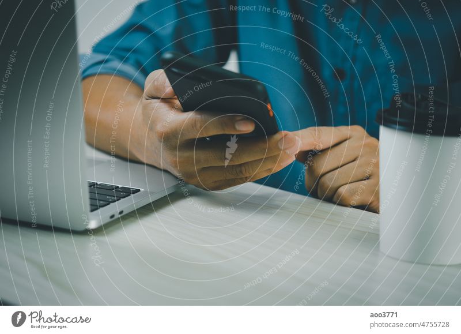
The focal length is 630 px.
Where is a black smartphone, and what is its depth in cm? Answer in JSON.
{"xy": [219, 90], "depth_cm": 60.4}
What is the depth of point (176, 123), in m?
0.74
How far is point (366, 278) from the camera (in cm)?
50.3
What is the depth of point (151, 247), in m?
0.55
